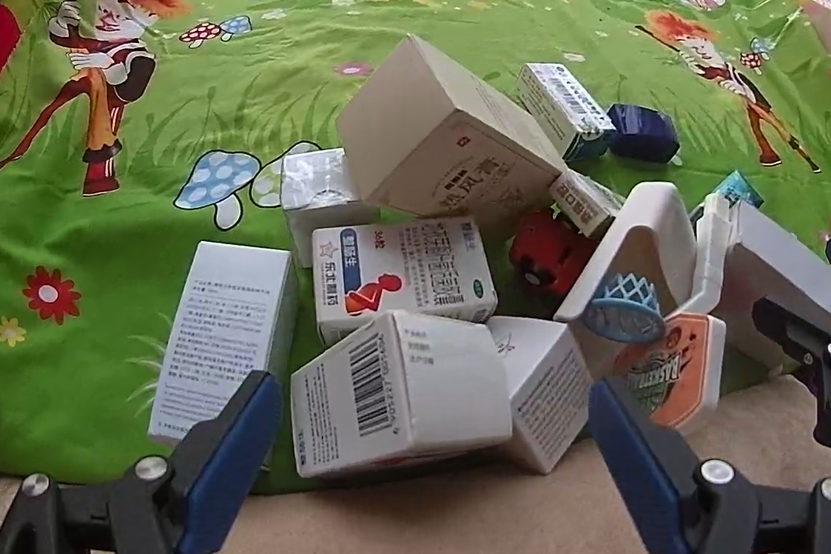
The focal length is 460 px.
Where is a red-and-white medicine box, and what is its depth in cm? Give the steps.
Location: (404, 274)
Edge pixels: (313, 288), (487, 263)
Apparent size = √((487 - 313)² + (288 - 263)²) = 176 px
True size ≈ 6.7 cm
Depth = focal length × true size / apparent size = 460 × 6.7 / 176 = 17.5 cm
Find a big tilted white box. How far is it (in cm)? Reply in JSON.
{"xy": [444, 138], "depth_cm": 15.2}
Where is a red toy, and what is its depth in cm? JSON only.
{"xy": [543, 252], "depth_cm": 20.0}
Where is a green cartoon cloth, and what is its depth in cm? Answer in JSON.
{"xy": [147, 116], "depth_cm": 25.5}
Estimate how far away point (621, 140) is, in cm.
27.5
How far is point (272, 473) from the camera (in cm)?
15.9
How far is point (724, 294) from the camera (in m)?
0.199
